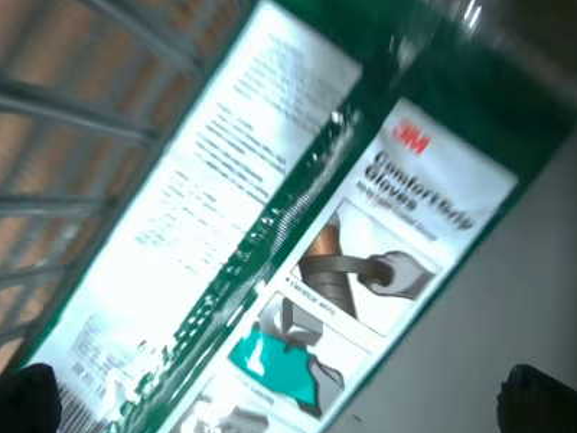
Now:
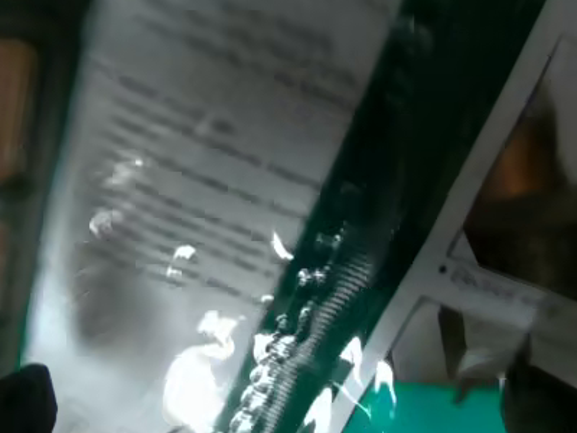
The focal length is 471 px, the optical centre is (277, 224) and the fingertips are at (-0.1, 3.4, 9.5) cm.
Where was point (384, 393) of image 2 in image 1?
[253, 337]
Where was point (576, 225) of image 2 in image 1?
[343, 273]
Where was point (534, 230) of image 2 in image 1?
[325, 270]
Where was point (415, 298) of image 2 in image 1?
[274, 291]
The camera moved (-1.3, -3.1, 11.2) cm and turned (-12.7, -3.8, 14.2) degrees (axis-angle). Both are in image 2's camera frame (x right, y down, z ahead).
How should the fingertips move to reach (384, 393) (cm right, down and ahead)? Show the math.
Match in image 1: (253, 337)
Lens distortion: small
Corrected for the turn = (253, 337) rotated by (12.7, 3.8, -14.2) degrees = (299, 230)
Disparity in y = 230 - 393 = -163 px
Pixels from centre = 230 - 224 = 6 px
Depth = (focal length * move down - pixels from centre * move ahead) / disparity = (471 * (-3.1) - 6 * 11.2) / (-163) = (-1460.1 - 67.2) / (-163) = -1527.3 / (-163) = 9.4 cm
Right of the camera = (x - centre x) * depth / focal length = (384 - 277) * 9.4 / 471 = 2.1 cm
Down from the camera = (y - centre y) * depth / focal length = (393 - 224) * 9.4 / 471 = 3.4 cm
From the fingertips = (right, down, depth) - fingertips = (2.1, 3.4, 9.4) - (-0.1, 3.4, 9.5) = (2.2, 0.0, -0.1) cm
If I closed now, would that point be between the fingertips? maybe
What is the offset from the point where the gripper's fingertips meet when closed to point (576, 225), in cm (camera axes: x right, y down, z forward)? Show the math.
Match in image 1: (343, 273)
Lens distortion: small
Corrected for the turn = (343, 273) rotated by (12.7, 3.8, -14.2) degrees = (373, 147)
Disparity in x = 373 - 576 = -203 px
Pixels from centre = 373 - 277 = 96 px
Depth = (focal length * move right - pixels from centre * move ahead) / disparity = (471 * (-1.3) - 96 * 11.2) / (-203) = (-612.3 - 1075.2) / (-203) = -1687.5 / (-203) = 8.3 cm
Right of the camera = (x - centre x) * depth / focal length = (576 - 277) * 8.3 / 471 = 5.3 cm
Down from the camera = (y - centre y) * depth / focal length = (225 - 224) * 8.3 / 471 = 0.0 cm
From the fingertips = (right, down, depth) - fingertips = (5.3, 0.0, 8.3) - (-0.1, 3.4, 9.5) = (5.4, -3.4, -1.2) cm
If I closed now, would that point be between the fingertips? no
